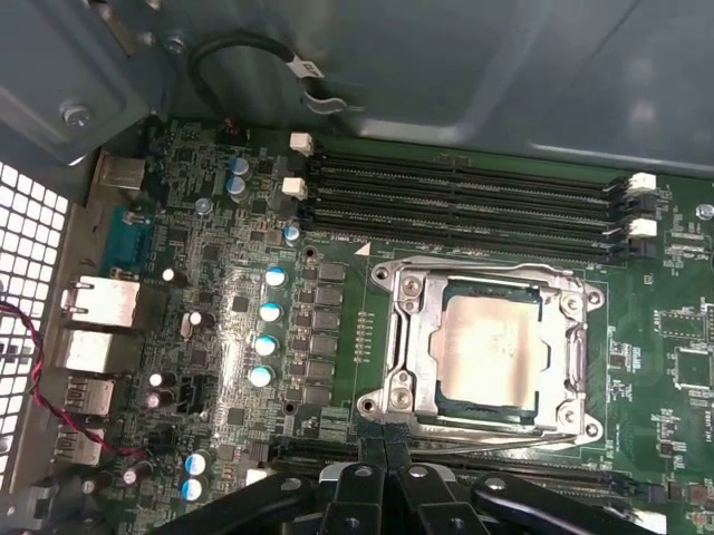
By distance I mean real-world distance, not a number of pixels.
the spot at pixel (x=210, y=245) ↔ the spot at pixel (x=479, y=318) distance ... 12 cm
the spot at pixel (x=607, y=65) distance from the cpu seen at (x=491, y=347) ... 11 cm
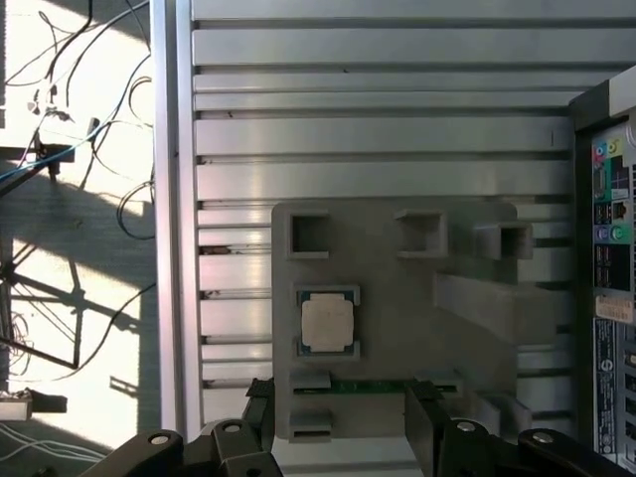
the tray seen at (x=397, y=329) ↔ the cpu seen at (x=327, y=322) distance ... 7 cm
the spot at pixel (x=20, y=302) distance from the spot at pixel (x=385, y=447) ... 124 cm
